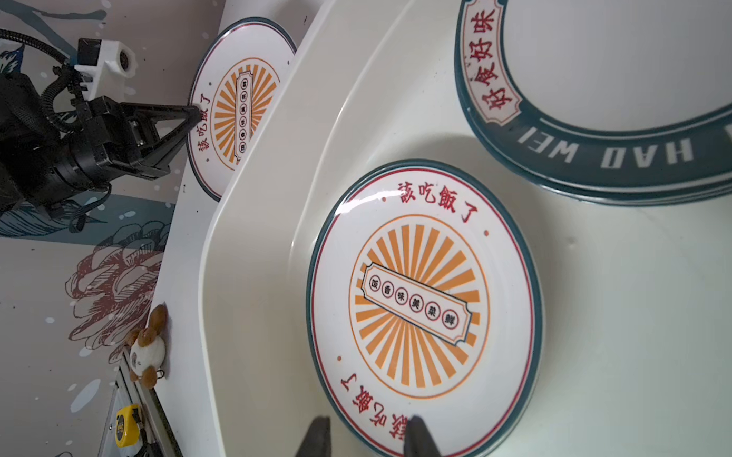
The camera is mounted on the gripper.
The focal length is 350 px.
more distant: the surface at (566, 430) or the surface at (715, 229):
surface at (566, 430)
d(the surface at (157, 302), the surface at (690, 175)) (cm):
66.0
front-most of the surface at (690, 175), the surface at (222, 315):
surface at (690, 175)
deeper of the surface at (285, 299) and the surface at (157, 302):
surface at (157, 302)
